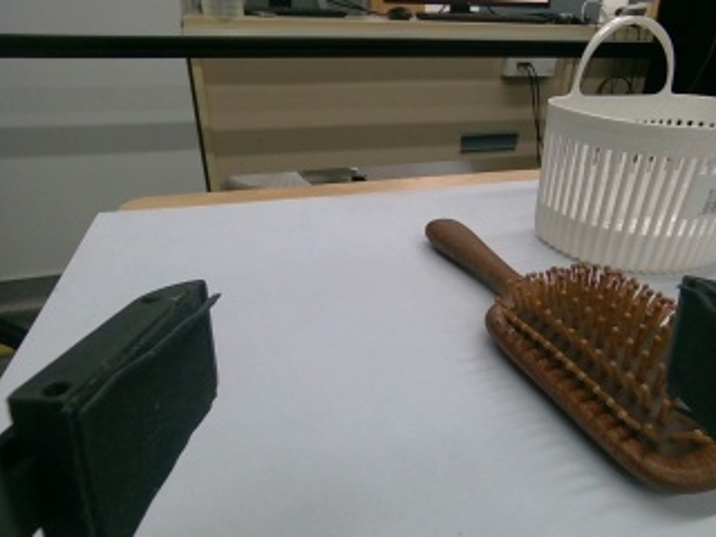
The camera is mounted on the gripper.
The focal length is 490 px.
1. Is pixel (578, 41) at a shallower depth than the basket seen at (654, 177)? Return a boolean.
False
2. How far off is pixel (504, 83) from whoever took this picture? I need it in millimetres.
1514 millimetres.
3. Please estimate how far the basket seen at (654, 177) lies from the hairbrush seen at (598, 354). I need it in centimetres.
15.0 centimetres.
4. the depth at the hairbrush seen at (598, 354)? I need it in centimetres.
19.5 centimetres.
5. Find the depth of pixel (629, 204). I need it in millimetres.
294 millimetres.
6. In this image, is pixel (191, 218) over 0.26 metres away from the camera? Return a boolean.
True
